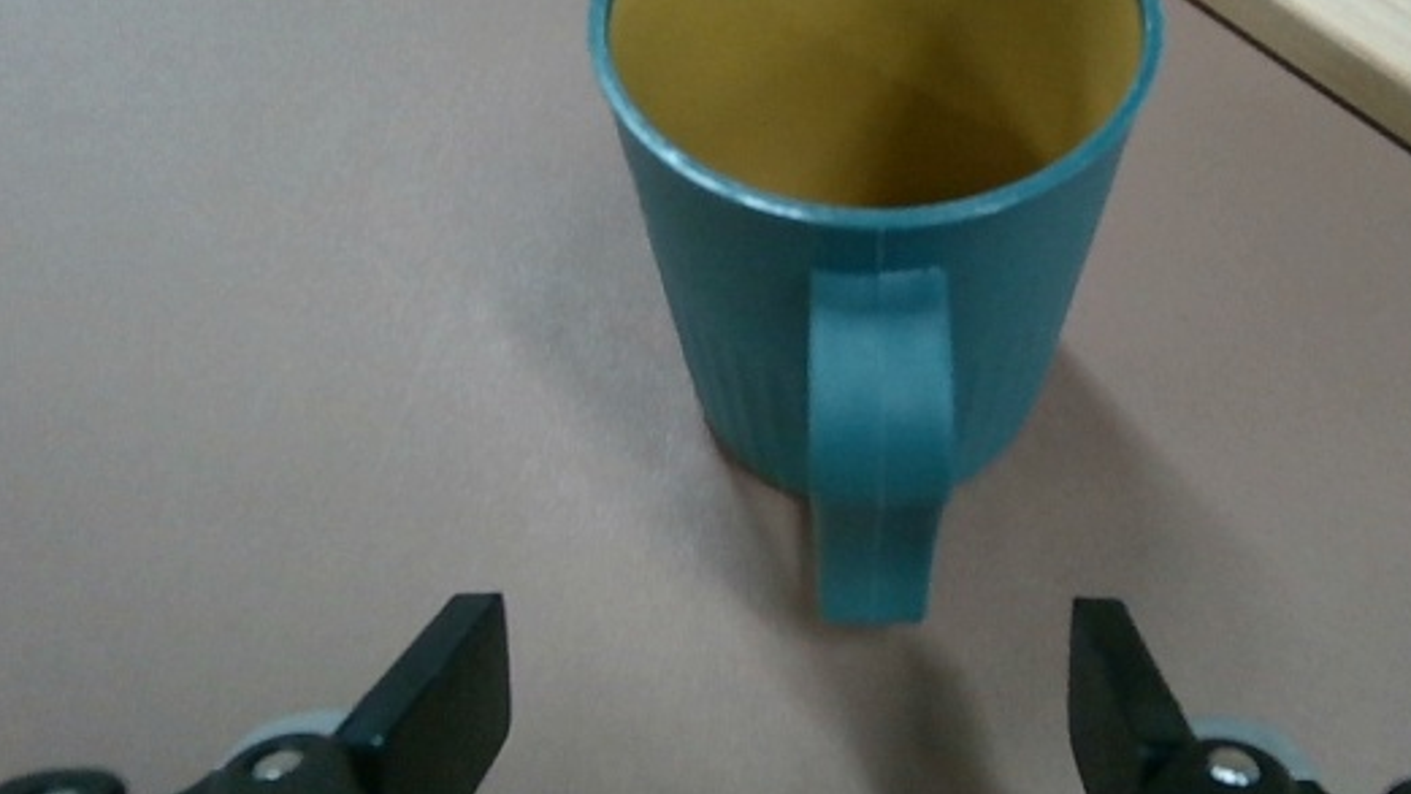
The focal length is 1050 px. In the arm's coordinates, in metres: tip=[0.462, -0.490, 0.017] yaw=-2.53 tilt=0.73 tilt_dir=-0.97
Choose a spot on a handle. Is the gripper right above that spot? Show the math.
Handle: at (878, 323)
Where the gripper would land: (795, 710)
Offset right in the image ≈ 0.014 m
Offset up in the image ≈ 0.025 m
Image right, in the arm's axes = (cos(yaw), sin(yaw)) = (cos(-2.53), sin(-2.53)) = (-0.819, -0.574)
Image up, in the arm's axes = (-sin(yaw), cos(yaw)) = (0.574, -0.819)
Move = offset right · image right + offset up · image up = 0.014 · (-0.819, -0.574) + 0.025 · (0.574, -0.819) = (0.003, -0.029) m
Goal = tip + move = (0.462, -0.490) + (0.003, -0.029) = (0.465, -0.519) m
Distance to move = √(0.003² + (-0.029)²) = 0.029 m
Lined up (within 0.02 m)? 0.029 ≥ 0.02, so no
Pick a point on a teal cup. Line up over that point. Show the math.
Teal cup: at (878, 47)
Where the gripper would land: (795, 710)
Offset right in the image ≈ 0.017 m
Offset up in the image ≈ 0.114 m
Image right, in the arm's axes = (cos(yaw), sin(yaw)) = (cos(-2.53), sin(-2.53)) = (-0.819, -0.574)
Image up, in the arm's axes = (-sin(yaw), cos(yaw)) = (0.574, -0.819)
Move = offset right · image right + offset up · image up = 0.017 · (-0.819, -0.574) + 0.114 · (0.574, -0.819) = (0.052, -0.103) m
Goal = tip + move = (0.462, -0.490) + (0.052, -0.103) = (0.514, -0.593) m
Distance to move = √(0.052² + (-0.103)²) = 0.115 m
Lined up before moving (within 0.02 m)? 0.115 ≥ 0.02, so no
